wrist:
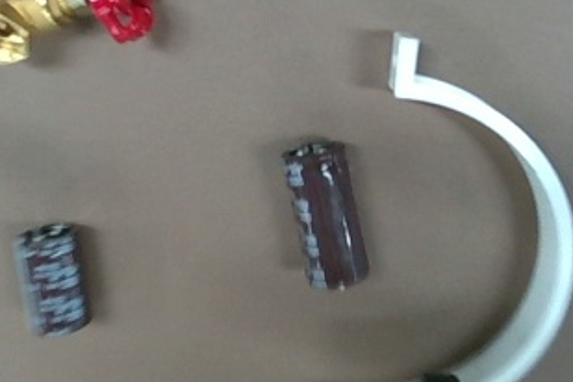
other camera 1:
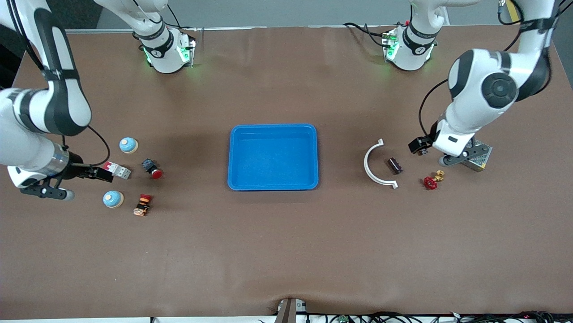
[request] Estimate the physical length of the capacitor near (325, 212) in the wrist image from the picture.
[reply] Around 2.7 inches.
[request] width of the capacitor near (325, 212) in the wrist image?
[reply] Around 1.1 inches.
